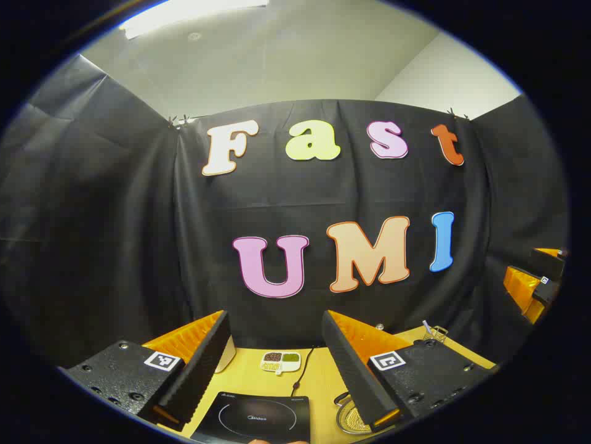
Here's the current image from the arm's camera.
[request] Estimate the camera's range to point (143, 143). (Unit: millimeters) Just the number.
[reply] 586
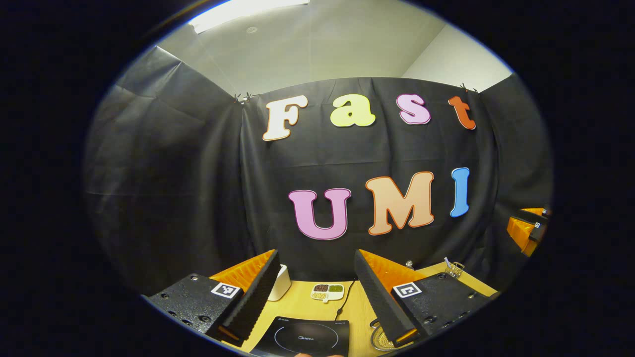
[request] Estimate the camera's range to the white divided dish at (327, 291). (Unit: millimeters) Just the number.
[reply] 576
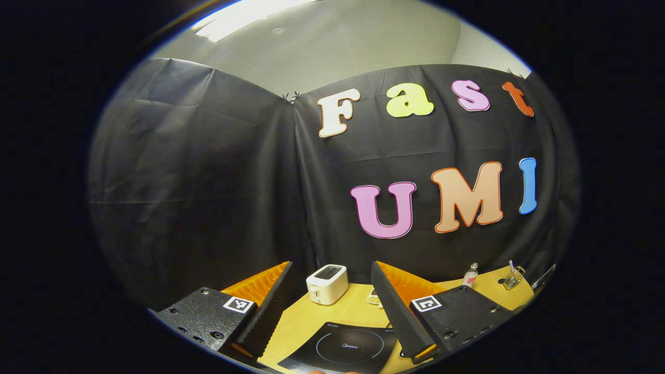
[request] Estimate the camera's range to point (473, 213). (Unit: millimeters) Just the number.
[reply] 496
